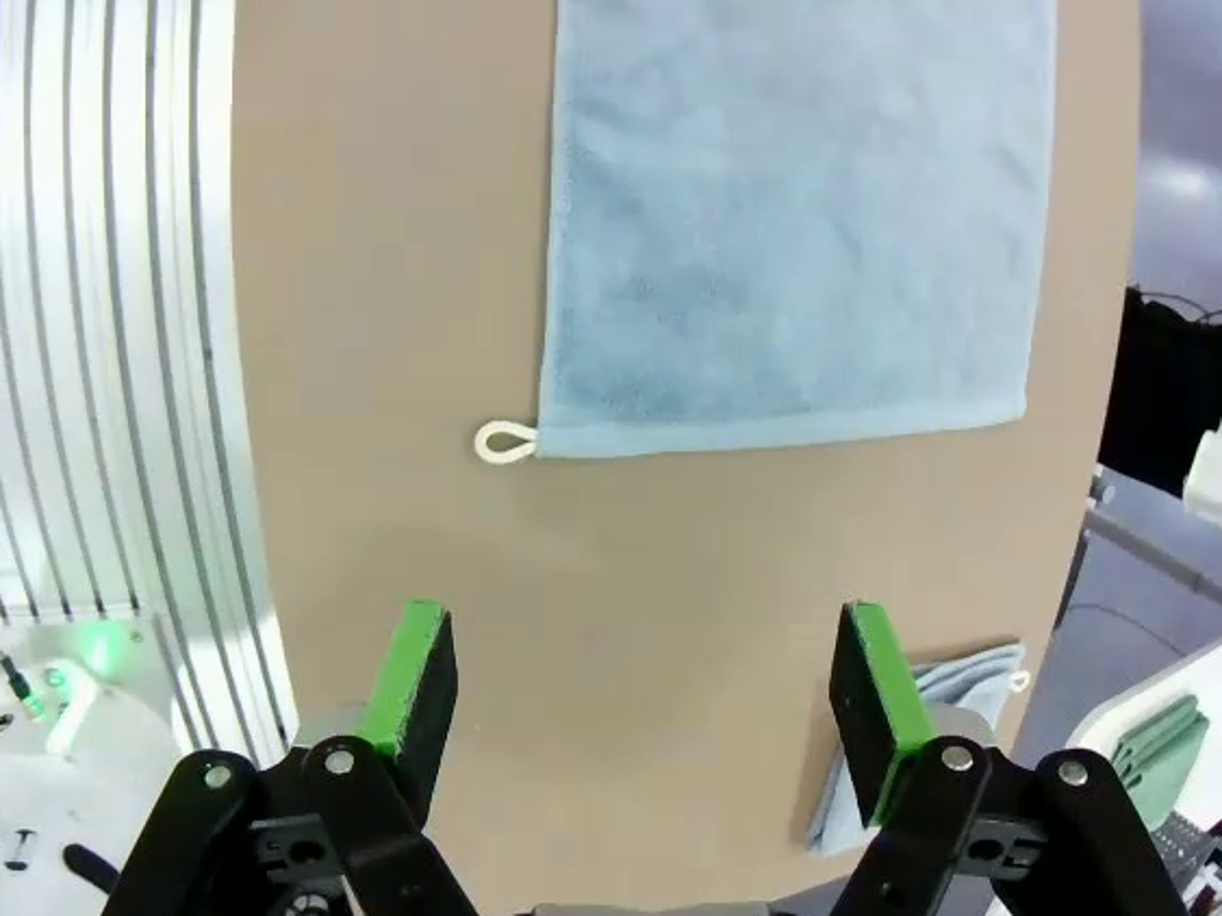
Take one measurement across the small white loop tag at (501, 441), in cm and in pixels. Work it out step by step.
True size ≈ 3.1 cm
Edge pixels: (474, 441), (535, 441)
Apparent size = 535 - 474 = 61 px
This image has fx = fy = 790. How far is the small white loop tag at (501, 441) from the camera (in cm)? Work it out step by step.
Depth = focal length × true size / apparent size = 790 × 3.1 / 61 = 40.1 cm
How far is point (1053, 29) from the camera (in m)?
0.421
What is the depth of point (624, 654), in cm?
45.7
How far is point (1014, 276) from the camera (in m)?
0.466
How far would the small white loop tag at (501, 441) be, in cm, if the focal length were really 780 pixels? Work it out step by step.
Depth = focal length × true size / apparent size = 780 × 3.1 / 61 = 39.6 cm
